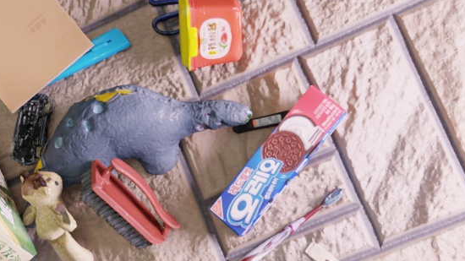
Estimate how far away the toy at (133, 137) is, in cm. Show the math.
Edges: (48, 142), (253, 115)
Real size across the line of sight ≈ 27.5 cm
Size in the image = √((253 − 48)² + (142 − 115)²) = 207 px
Focal length ≈ 780 px
Distance = focal length × real size ÷ size in the image = 780 × 27.5 ÷ 207 = 103.6 cm
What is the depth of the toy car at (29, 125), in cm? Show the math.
Edges: (39, 93), (24, 165)
Real size across the line of sight ≈ 10.4 cm
Size in the image = √((39 − 24)² + (165 − 93)²) = 74 px
Distance = focal length × real size ÷ size in the image = 780 × 10.4 ÷ 74 = 109.6 cm
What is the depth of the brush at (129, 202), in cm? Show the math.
Edges: (90, 164), (168, 234)
Real size across the line of sight ≈ 13.6 cm
Size in the image = √((168 − 90)² + (234 − 164)²) = 105 px
Distance = focal length × real size ÷ size in the image = 780 × 13.6 ÷ 105 = 101.0 cm
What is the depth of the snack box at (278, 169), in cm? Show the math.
Edges: (330, 97), (226, 224)
Real size across the line of sight ≈ 21.0 cm
Size in the image = √((330 − 226)² + (224 − 97)²) = 164 px
Distance = focal length × real size ÷ size in the image = 780 × 21.0 ÷ 164 = 99.9 cm
